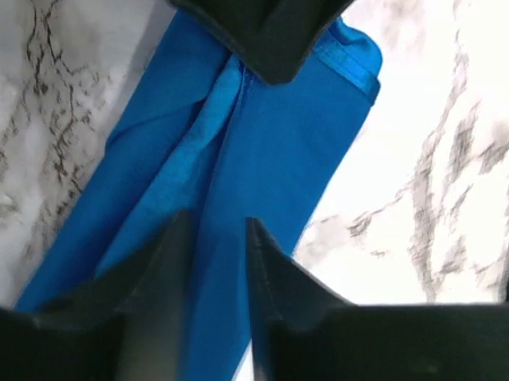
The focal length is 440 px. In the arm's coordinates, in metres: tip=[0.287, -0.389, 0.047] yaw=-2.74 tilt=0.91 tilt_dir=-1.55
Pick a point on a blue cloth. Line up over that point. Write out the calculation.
Blue cloth: at (221, 144)
Going straight down, the gripper lands at: (201, 221)
Error right in the image ≈ 0.008 m
Error up in the image ≈ 0.028 m
Image right, in the arm's axes = (cos(yaw), sin(yaw)) = (cos(-2.74), sin(-2.74)) = (-0.920, -0.391)
Image up, in the arm's axes = (-sin(yaw), cos(yaw)) = (0.391, -0.920)
Move = error right × image right + error up × image up = 0.008 × (-0.920, -0.391) + 0.028 × (0.391, -0.920) = (0.004, -0.029) m
New position = tip + move = (0.287, -0.389) + (0.004, -0.029) = (0.291, -0.418) m
Length of the move = √(0.004² + (-0.029)²) = 0.029 m
Lined up before the move (within 0.02 m)? 0.029 ≥ 0.02, so no
